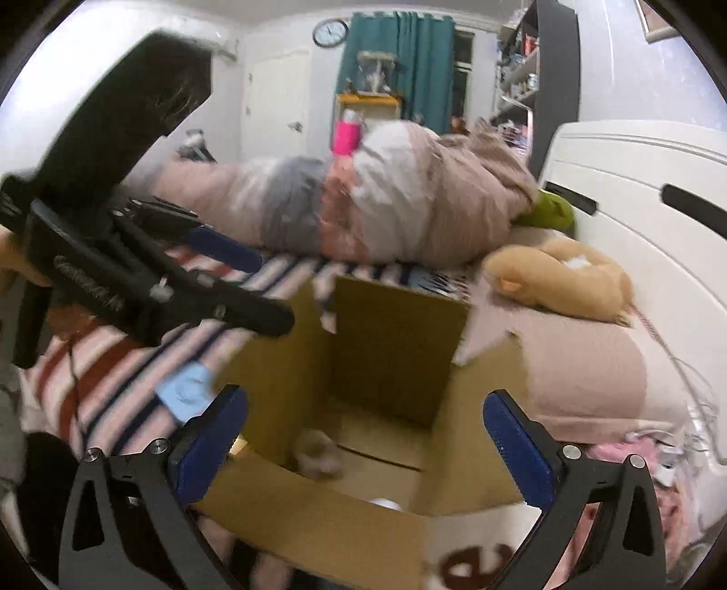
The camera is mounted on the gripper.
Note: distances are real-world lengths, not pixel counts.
- Determine the distance from the spot at pixel <418, 109> to the spot at pixel <277, 155>.
- 68.0 inches
- What's the depth to the spot at pixel <423, 120>?
- 88.8 inches
- Find the depth of the spot at pixel <275, 332>.
- 5.6 inches
- What depth does the camera see the spot at pixel <277, 155> at?
- 114.0 inches
- How far does the camera sit from the spot at pixel <379, 394>?
- 12.2 inches
- If I'm looking through this camera, how far away is the spot at pixel <418, 109>?
- 86.8 inches
